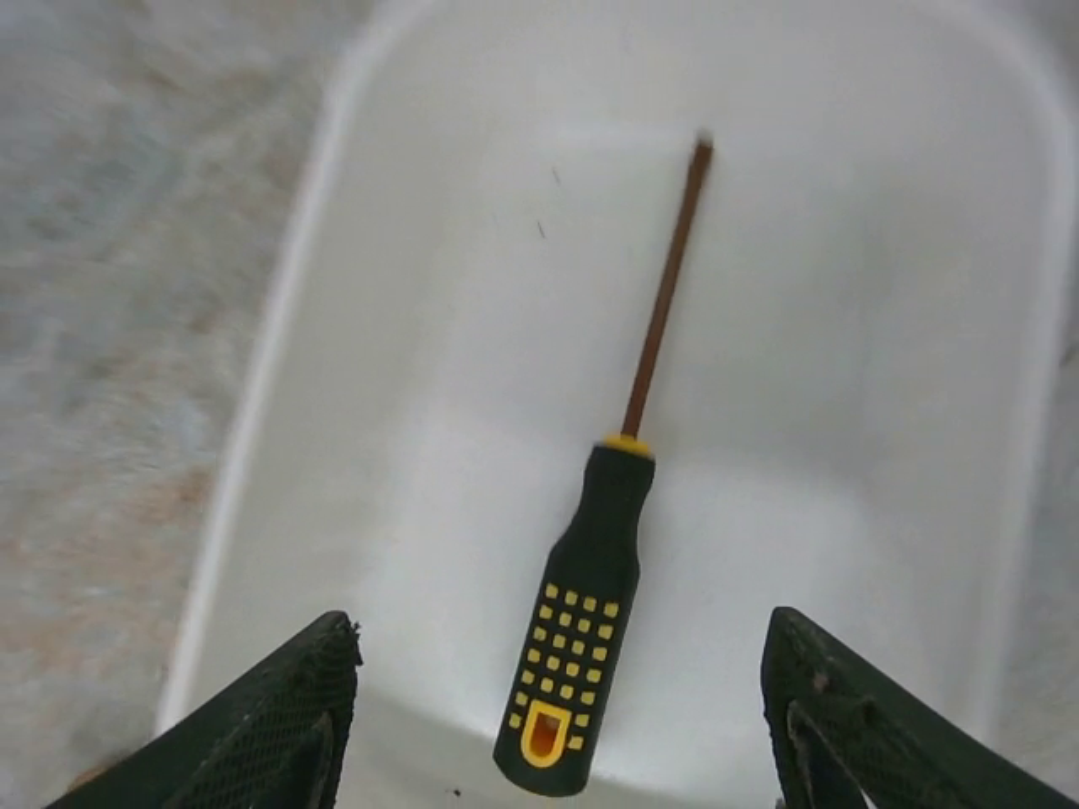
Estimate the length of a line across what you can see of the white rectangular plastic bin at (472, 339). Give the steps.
True size ≈ 24.6 cm
Edge pixels: (245, 404), (1044, 404)
Size in pixels = 1044 - 245 = 799 px
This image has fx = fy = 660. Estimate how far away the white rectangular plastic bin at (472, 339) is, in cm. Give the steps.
Distance from the camera = focal length × true size / size in pixels = 660 × 24.6 / 799 = 20.3 cm
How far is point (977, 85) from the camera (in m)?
0.191
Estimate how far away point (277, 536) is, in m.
0.219
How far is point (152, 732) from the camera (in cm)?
21.8
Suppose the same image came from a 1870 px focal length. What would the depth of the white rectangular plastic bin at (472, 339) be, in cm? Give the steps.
Distance from the camera = focal length × true size / size in pixels = 1870 × 24.6 / 799 = 57.6 cm
